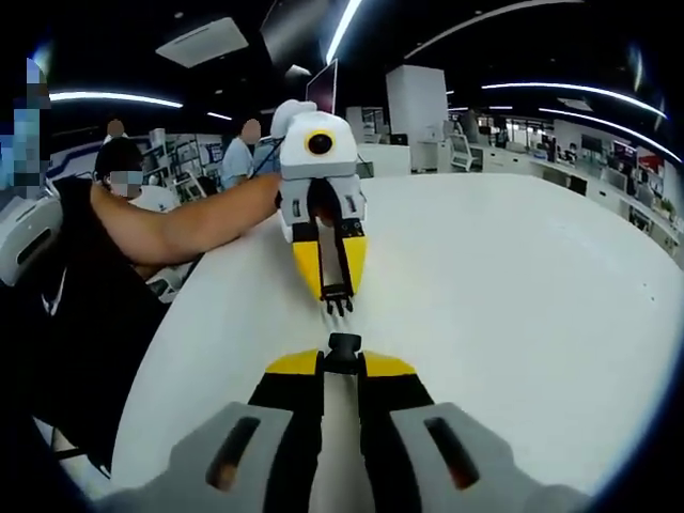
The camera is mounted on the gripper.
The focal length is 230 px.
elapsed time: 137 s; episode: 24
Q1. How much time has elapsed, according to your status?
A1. 137 s

Q2. Could you check which is nearer to the camera, pixel (191, 157) or pixel (457, 234)?
A2. pixel (457, 234)

Q3. distance camera the spot at (513, 321)
Answer in centimeters. Round it.
A3. roughly 15cm

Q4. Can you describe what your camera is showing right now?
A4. A person in dark clothing reaches over a white table to hold a white, grey and yellow gripper facing mine, with a busy open-plan office behind.

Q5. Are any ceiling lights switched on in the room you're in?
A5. Yes, several long strip lights are glowing overhead.

Q6. Which is nearer in depth, pixel (222, 367) or pixel (280, 118)?
A6. pixel (222, 367)

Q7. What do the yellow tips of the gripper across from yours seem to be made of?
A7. Plastic, by the look of it

